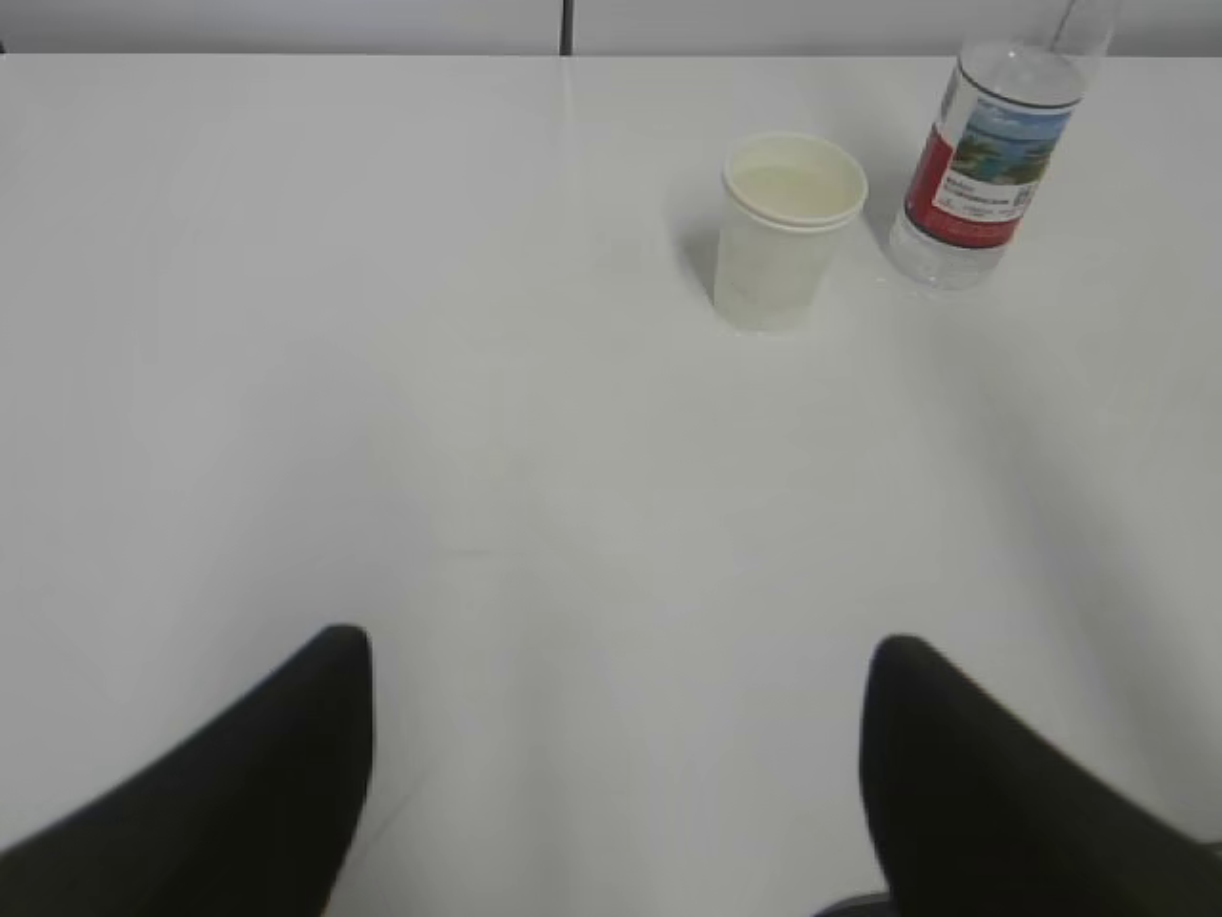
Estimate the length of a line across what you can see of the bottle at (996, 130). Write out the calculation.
True size ≈ 6.0 cm
Opposite edges: (940, 104), (1051, 157)
Size in the image = sqrt((1051 - 940)^2 + (157 - 104)^2) = 123 px
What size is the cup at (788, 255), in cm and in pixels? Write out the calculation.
True size ≈ 10.1 cm
Opposite edges: (781, 332), (800, 134)
Size in the image = sqrt((800 - 781)^2 + (332 - 134)^2) = 199 px
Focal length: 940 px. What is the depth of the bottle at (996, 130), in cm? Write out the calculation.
Depth = focal length * true size / size in the image = 940 * 6.0 / 123 = 45.9 cm
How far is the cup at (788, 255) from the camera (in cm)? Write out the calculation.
Depth = focal length * true size / size in the image = 940 * 10.1 / 199 = 47.7 cm
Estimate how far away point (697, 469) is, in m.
0.441
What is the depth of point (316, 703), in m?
0.097
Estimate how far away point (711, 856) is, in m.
0.326
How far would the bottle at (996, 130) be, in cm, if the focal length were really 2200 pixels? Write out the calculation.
Depth = focal length * true size / size in the image = 2200 * 6.0 / 123 = 107.3 cm
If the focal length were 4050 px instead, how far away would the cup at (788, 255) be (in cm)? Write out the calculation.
Depth = focal length * true size / size in the image = 4050 * 10.1 / 199 = 205.6 cm
